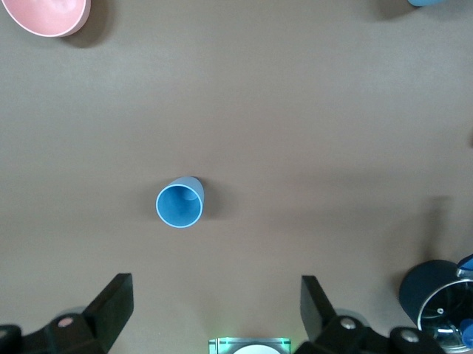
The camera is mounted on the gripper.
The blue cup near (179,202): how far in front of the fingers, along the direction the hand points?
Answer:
0.396 meters
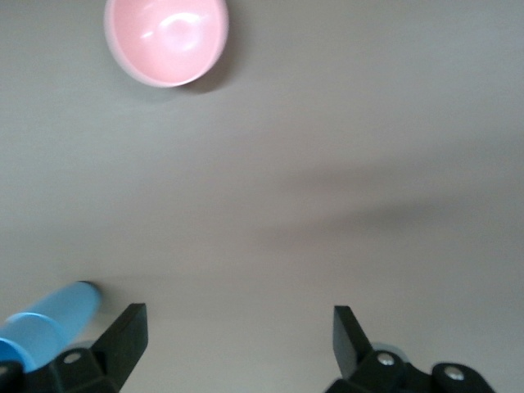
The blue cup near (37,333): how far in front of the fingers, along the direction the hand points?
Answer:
0.205 meters
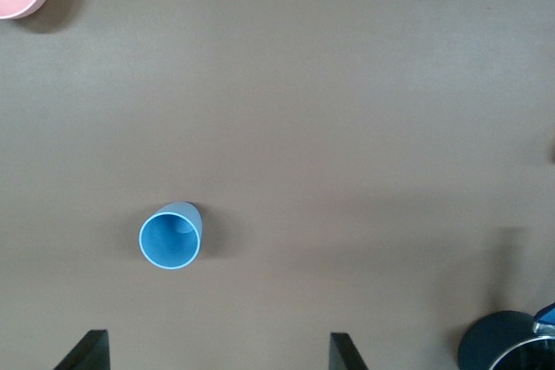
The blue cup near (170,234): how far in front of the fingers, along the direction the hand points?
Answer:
0.400 meters
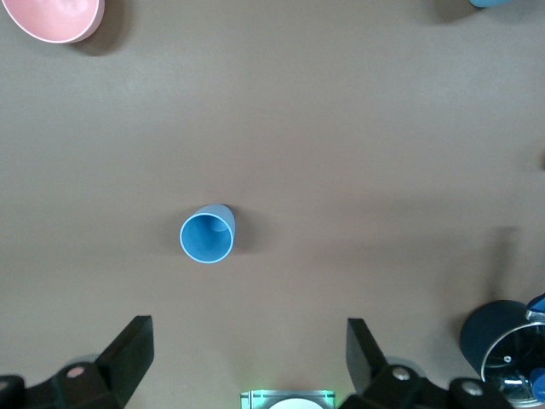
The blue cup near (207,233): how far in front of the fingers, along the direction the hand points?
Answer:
0.397 meters
